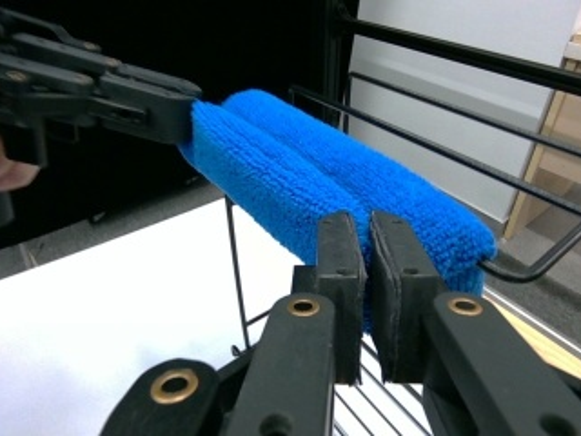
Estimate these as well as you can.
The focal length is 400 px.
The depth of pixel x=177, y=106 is 18.8 centimetres.
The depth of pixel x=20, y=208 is 138.6 centimetres.
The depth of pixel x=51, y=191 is 142.1 centimetres.
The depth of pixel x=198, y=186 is 182.4 centimetres.
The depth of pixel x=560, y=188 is 156.6 centimetres.
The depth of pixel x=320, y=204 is 12.0 centimetres.
